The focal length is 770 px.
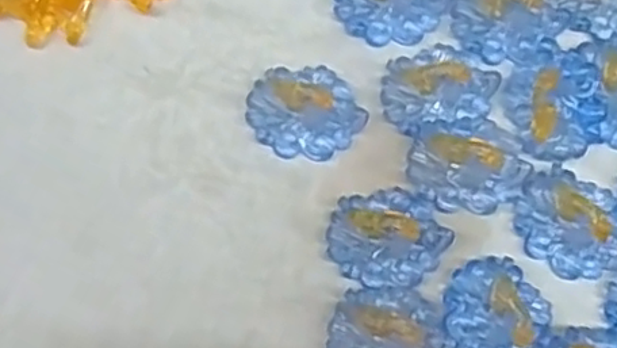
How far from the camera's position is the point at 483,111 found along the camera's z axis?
0.25 metres

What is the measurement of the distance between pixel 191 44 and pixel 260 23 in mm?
24

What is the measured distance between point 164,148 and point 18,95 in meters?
0.05

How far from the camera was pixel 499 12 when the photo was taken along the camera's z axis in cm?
25.5

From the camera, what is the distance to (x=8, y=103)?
0.26 meters

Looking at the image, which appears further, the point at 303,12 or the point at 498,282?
the point at 303,12

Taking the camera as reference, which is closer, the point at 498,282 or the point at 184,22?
the point at 498,282

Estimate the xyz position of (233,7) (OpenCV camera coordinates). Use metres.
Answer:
(-0.025, -0.057, 0.263)

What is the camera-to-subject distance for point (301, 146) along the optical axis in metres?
0.25

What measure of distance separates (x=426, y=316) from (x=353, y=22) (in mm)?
99

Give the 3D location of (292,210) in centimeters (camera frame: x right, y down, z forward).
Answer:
(-0.5, 1.2, 25.1)

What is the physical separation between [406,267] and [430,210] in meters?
0.02

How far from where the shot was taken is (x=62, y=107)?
0.26 metres

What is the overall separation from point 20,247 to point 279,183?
8.6cm

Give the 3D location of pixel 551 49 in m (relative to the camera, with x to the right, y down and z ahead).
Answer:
(0.078, -0.040, 0.245)

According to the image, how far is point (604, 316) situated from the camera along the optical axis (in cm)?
23.9

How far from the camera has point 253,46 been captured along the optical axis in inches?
10.21

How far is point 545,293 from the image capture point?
0.796 ft

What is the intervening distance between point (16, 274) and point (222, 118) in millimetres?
82

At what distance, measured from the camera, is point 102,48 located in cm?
26.4
